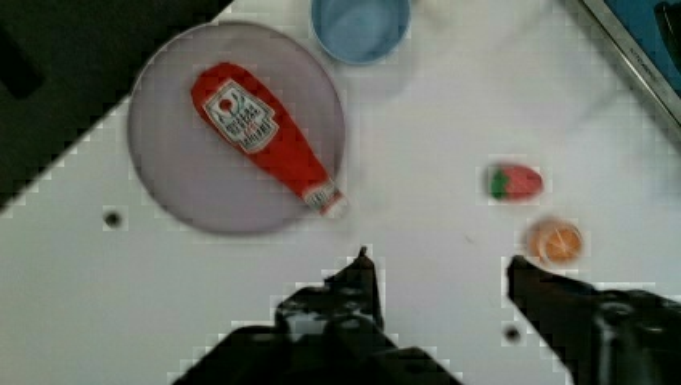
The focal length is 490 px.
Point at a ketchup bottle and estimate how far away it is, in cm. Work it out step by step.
Location: (262, 137)
Edge pixels: (203, 72), (343, 211)
Apparent span = √((343 - 203)² + (211 - 72)²) = 197 px
Physical span ≈ 21.5 cm
Depth = focal length × physical span / apparent span = 490 × 21.5 / 197 = 53.5 cm
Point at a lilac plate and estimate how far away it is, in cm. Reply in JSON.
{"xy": [169, 169], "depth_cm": 55.5}
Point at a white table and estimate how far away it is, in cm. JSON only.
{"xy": [241, 271], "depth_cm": 57.9}
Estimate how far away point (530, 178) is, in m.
0.585
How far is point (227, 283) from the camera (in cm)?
57.8
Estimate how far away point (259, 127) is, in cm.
52.3
